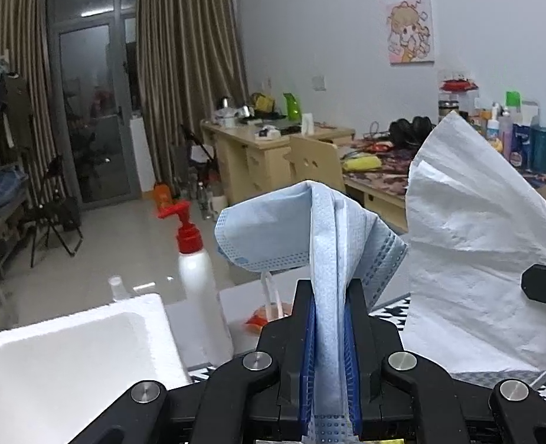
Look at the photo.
What depth would a depth sensor at the camera report for the white foam box at <47, 375>? Round it.
Answer:
Approximately 24cm.
Which of the two, the tissue at <477, 252> or the point at <62, 257>, is further from the camera?
Answer:
That would be the point at <62, 257>.
Looking at this photo, what's the depth of the point at <198, 207>? Round it.
Answer:
It's roughly 329cm from the lens.
Work out how far the point at <281, 231> is from the white foam box at <47, 375>. Round it.
Answer:
25cm
Please report the distance between the lens and the face mask at <324, 240>. Round it.
Answer:
The face mask at <324, 240> sits about 11cm away.
How far does the red pump at <200, 286> lie from the point of view of this shot? Round it.
Answer:
It's about 38cm away.
